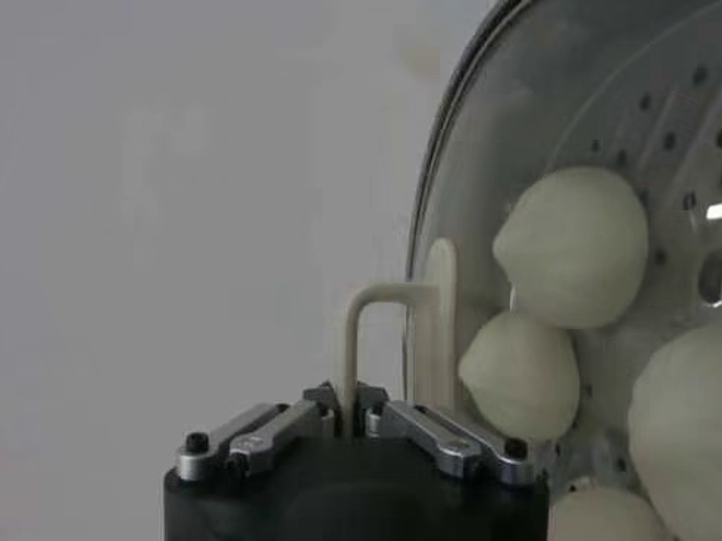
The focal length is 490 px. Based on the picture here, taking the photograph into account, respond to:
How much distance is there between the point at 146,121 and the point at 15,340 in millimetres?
263

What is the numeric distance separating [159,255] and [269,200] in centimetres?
12.7

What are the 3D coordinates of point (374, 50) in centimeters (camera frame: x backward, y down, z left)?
(-51.9, -23.5, -1.3)

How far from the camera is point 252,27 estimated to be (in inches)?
19.86

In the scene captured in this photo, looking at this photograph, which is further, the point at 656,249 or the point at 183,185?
the point at 183,185

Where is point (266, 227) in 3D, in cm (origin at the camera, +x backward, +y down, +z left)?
(-50.1, -4.5, 9.9)

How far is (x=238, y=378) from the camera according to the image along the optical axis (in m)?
0.490

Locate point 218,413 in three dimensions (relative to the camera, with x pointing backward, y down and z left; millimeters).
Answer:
(-487, 147, 147)

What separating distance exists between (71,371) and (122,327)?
69mm

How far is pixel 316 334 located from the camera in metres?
0.504

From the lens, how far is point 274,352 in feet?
1.630

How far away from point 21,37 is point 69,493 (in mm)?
474

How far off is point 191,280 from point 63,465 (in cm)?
22.9

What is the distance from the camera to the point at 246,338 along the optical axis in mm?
493

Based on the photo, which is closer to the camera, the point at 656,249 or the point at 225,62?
the point at 656,249

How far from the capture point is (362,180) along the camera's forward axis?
0.516 meters

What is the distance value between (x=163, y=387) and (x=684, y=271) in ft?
1.468

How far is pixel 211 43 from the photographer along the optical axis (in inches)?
19.63

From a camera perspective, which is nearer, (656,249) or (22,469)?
(656,249)

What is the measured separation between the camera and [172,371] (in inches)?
18.95

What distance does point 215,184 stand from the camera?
49.4 centimetres
